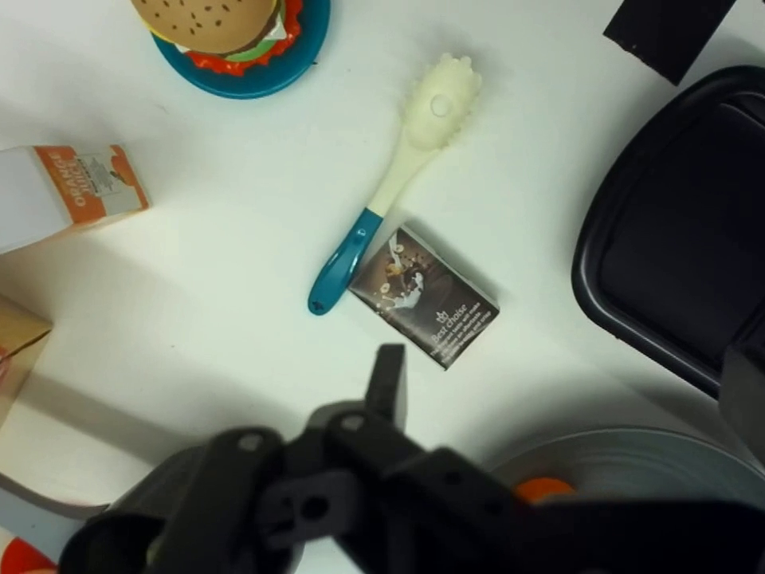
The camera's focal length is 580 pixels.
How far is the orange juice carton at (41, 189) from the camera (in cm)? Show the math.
Physical size ≈ 3.9 cm
Endpoints: (33, 147), (51, 236)
Apparent size = sqrt((51 - 33)^2 + (236 - 147)^2) = 91 px
Depth = focal length * physical size / apparent size = 580 * 3.9 / 91 = 24.9 cm
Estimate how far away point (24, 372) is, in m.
0.353
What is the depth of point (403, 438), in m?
0.110
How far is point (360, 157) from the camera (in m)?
0.327
